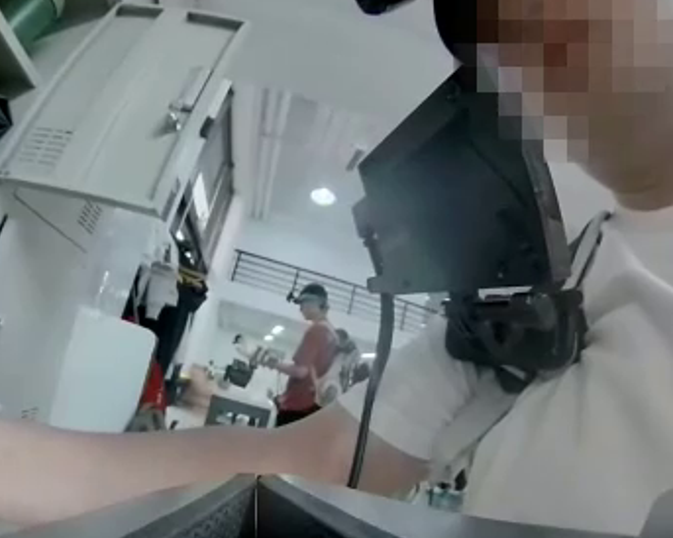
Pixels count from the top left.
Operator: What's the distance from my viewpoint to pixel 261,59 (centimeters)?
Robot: 138.5 centimeters
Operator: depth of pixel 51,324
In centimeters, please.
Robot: 38.7 centimeters
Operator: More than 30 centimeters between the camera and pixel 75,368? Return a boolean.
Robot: true
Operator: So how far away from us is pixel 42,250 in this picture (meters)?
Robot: 0.347 meters
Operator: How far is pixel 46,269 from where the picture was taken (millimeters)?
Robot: 362 millimeters
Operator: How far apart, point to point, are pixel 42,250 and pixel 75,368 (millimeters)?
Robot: 308 millimeters
